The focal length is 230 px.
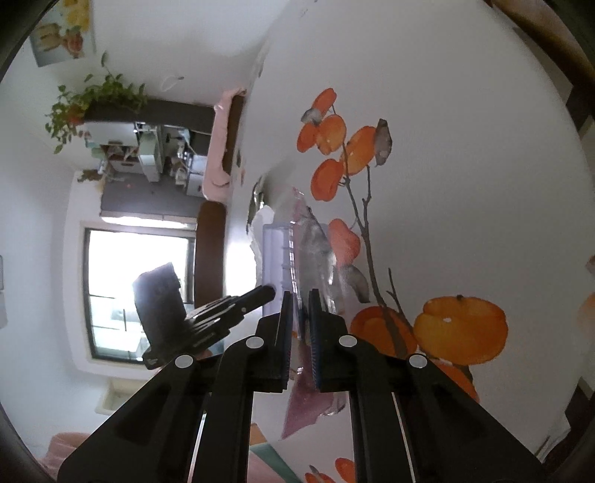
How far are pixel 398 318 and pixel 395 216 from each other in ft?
0.254

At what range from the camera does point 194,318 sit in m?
0.254

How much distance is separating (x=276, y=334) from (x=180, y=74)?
1.325 meters

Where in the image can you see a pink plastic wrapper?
(308,405)

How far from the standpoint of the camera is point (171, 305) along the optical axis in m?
0.232

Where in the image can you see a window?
(118, 263)

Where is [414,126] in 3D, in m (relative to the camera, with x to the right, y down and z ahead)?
(0.089, -0.090, 0.146)

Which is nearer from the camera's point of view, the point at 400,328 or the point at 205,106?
the point at 400,328

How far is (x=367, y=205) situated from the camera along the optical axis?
0.624 feet

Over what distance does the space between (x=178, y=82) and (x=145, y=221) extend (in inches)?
58.89

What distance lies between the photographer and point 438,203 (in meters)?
0.131

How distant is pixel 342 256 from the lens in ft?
0.703

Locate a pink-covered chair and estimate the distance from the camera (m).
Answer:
(222, 145), 0.815 m

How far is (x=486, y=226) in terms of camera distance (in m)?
0.100

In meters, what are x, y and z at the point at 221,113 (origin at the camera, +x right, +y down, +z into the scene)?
(-0.320, -0.519, 0.785)

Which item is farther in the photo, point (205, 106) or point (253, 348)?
point (205, 106)

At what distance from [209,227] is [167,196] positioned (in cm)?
140.7

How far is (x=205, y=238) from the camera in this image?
31.82 inches

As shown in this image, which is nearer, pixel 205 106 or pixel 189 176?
pixel 205 106

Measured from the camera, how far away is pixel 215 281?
818 mm
